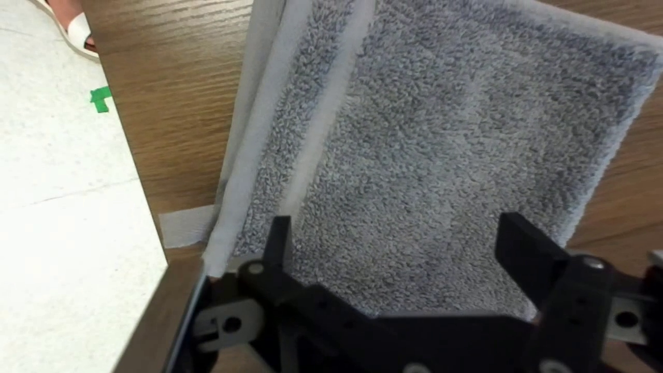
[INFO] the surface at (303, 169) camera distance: 204 millimetres
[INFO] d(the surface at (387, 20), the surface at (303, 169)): 88 millimetres
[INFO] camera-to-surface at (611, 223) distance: 232 millimetres
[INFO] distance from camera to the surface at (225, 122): 206 millimetres
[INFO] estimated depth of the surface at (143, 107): 203 millimetres
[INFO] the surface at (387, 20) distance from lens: 193 millimetres
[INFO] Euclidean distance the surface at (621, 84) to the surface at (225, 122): 210 millimetres
